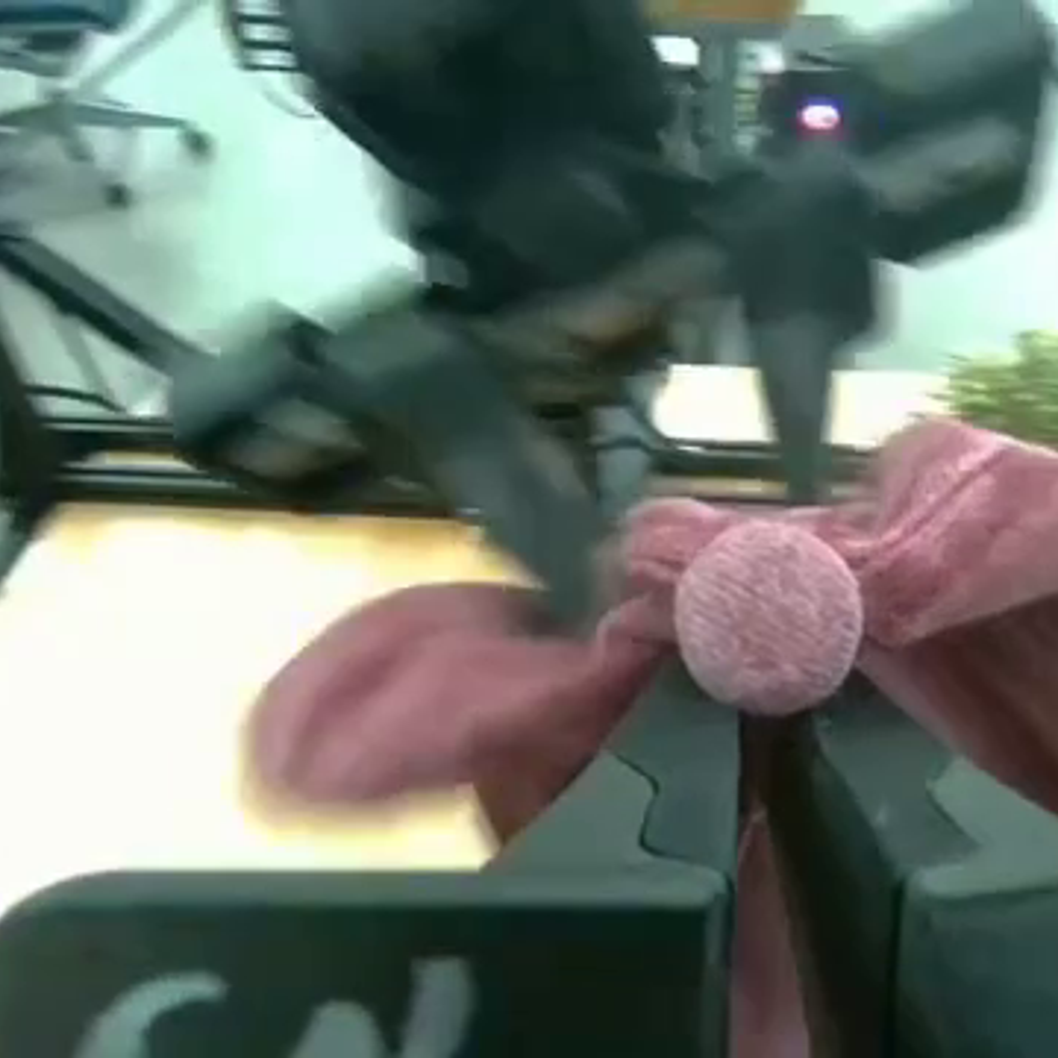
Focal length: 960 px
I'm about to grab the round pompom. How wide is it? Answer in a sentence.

Side to side, the width of the round pompom is about 1.7 centimetres.

